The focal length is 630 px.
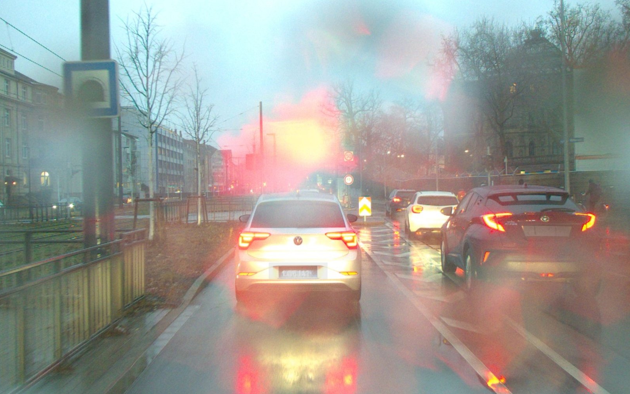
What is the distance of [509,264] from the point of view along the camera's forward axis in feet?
26.9

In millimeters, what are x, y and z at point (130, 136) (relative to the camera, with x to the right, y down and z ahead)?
(-2066, -643, 7100)

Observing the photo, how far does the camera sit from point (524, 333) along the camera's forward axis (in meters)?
8.03

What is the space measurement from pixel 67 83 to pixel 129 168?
1.09 m

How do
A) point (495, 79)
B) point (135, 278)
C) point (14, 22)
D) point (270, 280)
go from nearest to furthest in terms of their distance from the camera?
1. point (14, 22)
2. point (135, 278)
3. point (270, 280)
4. point (495, 79)

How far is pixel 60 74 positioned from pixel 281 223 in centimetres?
298

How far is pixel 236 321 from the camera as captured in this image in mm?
7165

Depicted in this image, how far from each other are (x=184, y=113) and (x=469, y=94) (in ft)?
163

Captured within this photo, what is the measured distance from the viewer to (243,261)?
7.86 meters

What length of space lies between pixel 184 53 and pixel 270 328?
10.7ft

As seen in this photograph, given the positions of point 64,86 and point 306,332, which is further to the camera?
point 306,332

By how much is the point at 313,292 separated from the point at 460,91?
2173 inches

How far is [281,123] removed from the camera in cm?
768

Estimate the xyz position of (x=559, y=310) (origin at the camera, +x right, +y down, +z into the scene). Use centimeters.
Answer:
(307, 135, 794)

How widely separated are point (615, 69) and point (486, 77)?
50.4 feet

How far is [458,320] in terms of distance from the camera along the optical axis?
736 centimetres

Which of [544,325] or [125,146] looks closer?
[125,146]

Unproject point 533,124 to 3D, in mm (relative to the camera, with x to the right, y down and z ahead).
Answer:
(2822, -887, 8141)

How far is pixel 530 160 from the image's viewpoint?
8153 mm

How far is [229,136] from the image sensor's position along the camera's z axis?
7254mm

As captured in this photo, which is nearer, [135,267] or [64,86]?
[64,86]

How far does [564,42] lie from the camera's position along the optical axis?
73.0 feet

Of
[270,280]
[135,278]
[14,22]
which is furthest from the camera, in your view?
[270,280]
